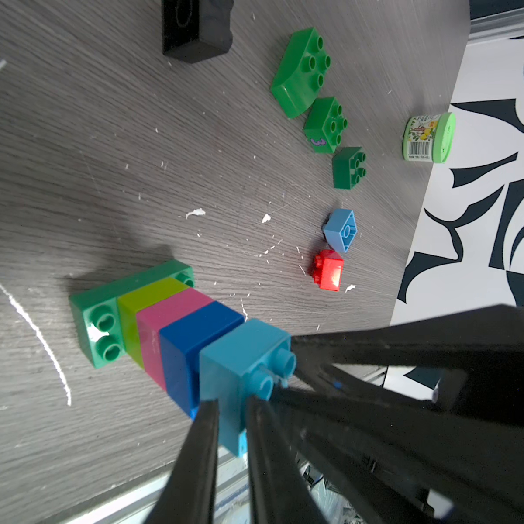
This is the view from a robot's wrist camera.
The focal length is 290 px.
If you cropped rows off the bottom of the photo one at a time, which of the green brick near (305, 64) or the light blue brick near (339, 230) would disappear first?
the light blue brick

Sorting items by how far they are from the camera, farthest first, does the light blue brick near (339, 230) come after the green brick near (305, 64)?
no

